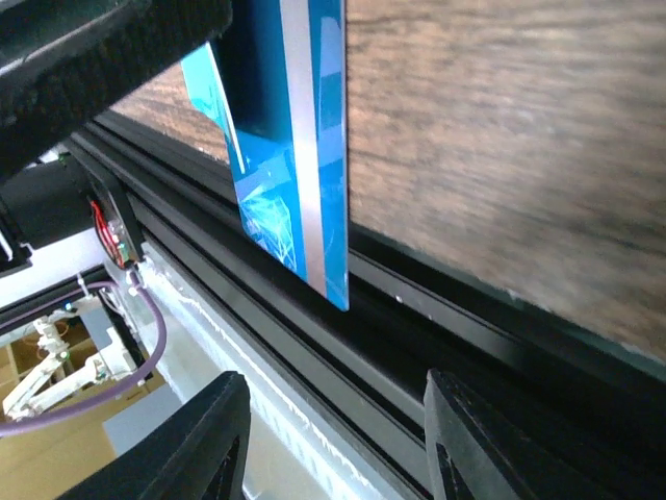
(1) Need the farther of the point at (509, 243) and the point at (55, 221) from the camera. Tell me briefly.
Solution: The point at (55, 221) is farther.
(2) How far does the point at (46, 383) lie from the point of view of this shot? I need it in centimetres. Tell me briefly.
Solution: It's about 116.8 cm away.
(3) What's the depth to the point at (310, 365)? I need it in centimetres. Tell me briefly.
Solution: Roughly 15.0 cm.
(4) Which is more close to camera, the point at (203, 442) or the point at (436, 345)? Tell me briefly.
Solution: Should be the point at (203, 442).
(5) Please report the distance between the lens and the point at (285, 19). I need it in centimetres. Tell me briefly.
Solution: That's 7.9 cm.
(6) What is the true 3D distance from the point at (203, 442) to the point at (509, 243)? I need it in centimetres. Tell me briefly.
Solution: Around 6.0 cm.
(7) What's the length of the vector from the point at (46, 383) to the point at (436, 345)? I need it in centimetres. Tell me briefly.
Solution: Close to 140.6 cm.
